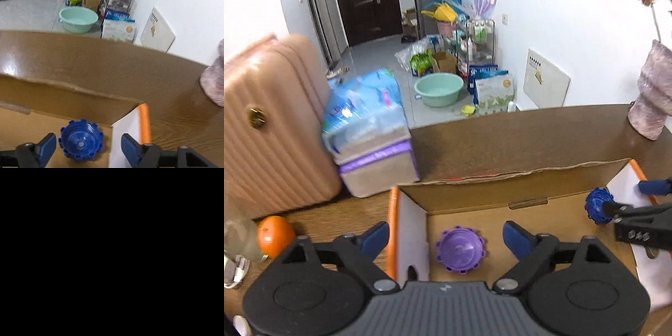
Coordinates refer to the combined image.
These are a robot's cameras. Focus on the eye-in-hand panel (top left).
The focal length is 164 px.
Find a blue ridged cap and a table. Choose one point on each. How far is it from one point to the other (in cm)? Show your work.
Blue ridged cap: pixel (81, 140), depth: about 19.7 cm
Table: pixel (187, 126), depth: about 25.9 cm
Offset in the image plane: about 19.1 cm
Depth offset = 25.9 - 19.7 = 6.2 cm
Total distance = sqrt(offset in the image plane^2 + depth offset^2) = sqrt(19.1^2 + 6.2^2) = 20.1 cm
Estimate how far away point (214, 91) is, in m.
0.303
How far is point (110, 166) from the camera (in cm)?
19.6
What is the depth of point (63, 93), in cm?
18.6
